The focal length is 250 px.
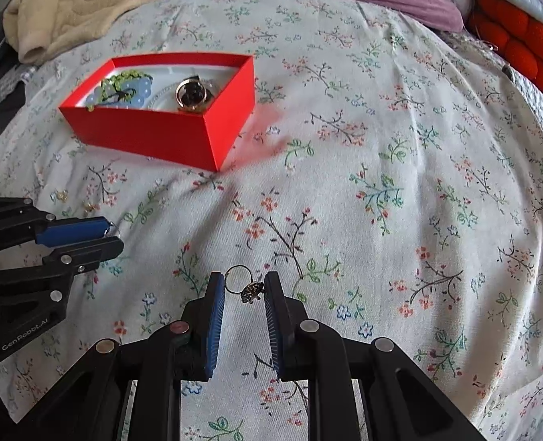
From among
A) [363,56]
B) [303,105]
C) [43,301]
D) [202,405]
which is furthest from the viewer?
[363,56]

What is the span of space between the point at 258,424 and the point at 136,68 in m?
0.330

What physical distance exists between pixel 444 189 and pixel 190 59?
26.1 centimetres

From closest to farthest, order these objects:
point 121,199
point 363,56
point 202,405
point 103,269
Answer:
point 202,405 < point 103,269 < point 121,199 < point 363,56

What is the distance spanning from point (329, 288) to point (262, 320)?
0.044 metres

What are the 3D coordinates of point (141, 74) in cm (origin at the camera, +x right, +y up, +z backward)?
(-13.1, 15.3, -19.7)

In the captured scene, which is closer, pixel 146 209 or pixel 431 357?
pixel 431 357

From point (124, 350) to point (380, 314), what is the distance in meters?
0.138

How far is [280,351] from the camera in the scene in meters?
0.068

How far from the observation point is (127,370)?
0.056 m

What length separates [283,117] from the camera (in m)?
0.212

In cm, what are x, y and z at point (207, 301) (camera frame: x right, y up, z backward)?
(-2.4, -3.1, -8.8)

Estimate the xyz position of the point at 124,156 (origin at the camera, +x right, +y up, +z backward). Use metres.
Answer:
(-0.130, 0.057, -0.187)

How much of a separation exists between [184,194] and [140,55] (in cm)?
17.7

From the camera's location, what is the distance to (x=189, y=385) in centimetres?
11.4

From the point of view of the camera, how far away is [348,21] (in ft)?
0.929

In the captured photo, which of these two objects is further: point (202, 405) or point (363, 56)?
point (363, 56)

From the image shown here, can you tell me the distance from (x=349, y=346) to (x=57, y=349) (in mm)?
195

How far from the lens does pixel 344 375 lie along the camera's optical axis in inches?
2.10

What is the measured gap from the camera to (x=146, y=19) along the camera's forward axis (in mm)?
311

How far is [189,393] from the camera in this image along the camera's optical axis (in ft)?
0.365

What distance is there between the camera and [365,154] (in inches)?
7.48

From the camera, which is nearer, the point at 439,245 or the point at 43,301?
the point at 43,301
